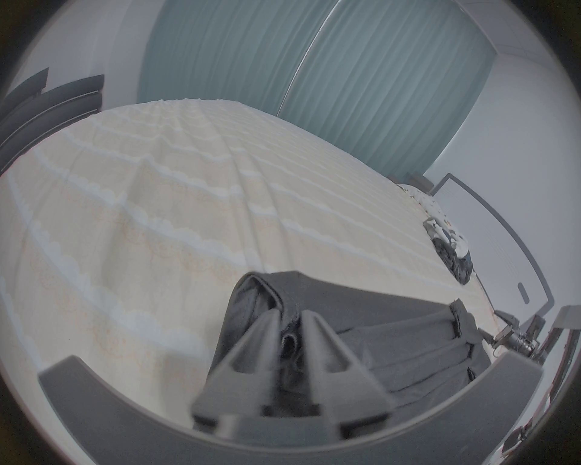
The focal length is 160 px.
Work out whether the surface at 415,251 or the surface at 370,97 is the more distant one. Answer in JSON. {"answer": "surface at 370,97"}
Straight-line distance, the surface at 190,330 to the surface at 207,187 in mm? Answer in JSON. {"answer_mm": 152}
At what distance from the camera does the surface at 219,200 appear in mm? Answer in JSON. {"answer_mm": 166}
From the camera, how far is the surface at 393,223 in mm? Answer in JSON. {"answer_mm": 392}
I'd like the distance from the camera to the surface at 190,330. In mm, please. Answer in JSON. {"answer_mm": 79}
What's the depth to the surface at 207,187 in mm? Answer in JSON. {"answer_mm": 171}
I'm wondering how far the surface at 219,200 is from the surface at 267,178. In mm, please. Answer in JSON. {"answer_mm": 104}
Give the depth of the surface at 267,178 relative to the camera. In mm, please. Answer in JSON. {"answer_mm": 246}
